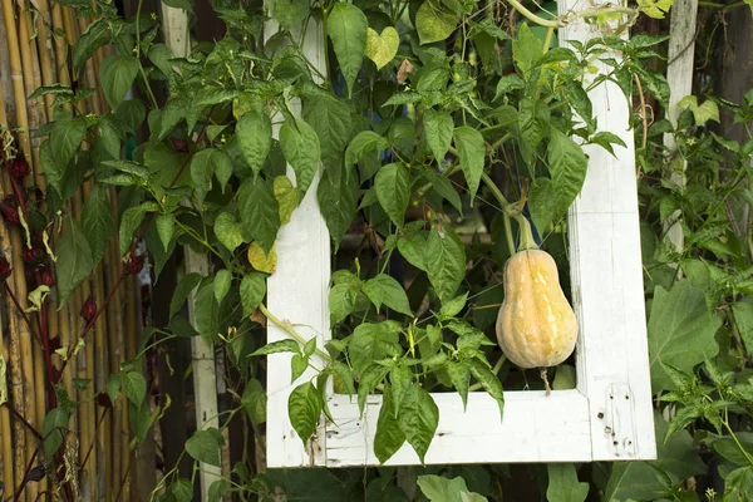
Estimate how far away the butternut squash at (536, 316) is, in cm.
140.9
